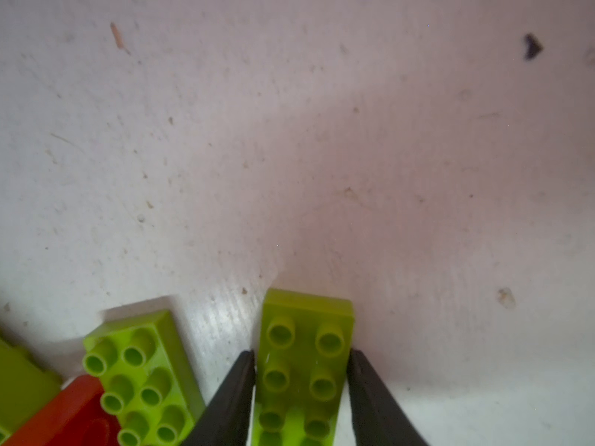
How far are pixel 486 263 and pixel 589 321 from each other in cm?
4.0

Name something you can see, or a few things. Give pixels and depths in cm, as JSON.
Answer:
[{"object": "red brick", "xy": [71, 409], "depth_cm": 9.4}]

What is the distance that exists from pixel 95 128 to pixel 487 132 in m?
0.127

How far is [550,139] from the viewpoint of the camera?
74mm

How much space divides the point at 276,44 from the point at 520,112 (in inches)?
2.98

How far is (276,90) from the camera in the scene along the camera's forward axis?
0.078 m

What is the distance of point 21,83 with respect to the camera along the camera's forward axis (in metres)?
0.084

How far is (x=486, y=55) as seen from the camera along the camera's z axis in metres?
0.072

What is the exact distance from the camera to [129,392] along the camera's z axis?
0.315 ft

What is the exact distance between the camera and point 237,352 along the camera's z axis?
0.331 ft

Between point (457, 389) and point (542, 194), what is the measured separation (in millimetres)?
72

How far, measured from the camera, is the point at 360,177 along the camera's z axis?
82 millimetres

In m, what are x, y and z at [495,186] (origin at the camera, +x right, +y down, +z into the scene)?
(0.063, -0.011, 0.079)

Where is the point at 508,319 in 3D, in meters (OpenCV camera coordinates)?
(0.074, 0.032, 0.087)

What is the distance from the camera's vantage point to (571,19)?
0.068 meters
